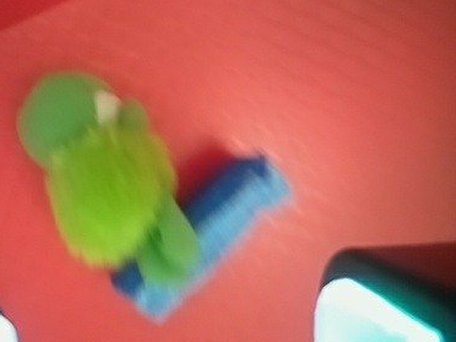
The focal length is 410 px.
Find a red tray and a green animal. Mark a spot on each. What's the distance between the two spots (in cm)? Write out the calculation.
Red tray: at (342, 14), depth ~ 16.4 cm
Green animal: at (102, 158), depth ~ 11.9 cm
Difference in the image plane ~ 10.8 cm
Depth difference = 16.4 - 11.9 = 4.5 cm
Straight-line distance = sqrt(difference in the image plane**2 + depth difference**2) = sqrt(10.8**2 + 4.5**2) = 11.7 cm
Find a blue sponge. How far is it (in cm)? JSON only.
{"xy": [249, 186], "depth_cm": 13.2}
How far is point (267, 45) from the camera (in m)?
0.161
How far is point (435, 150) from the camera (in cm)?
17.6
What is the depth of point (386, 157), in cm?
17.3
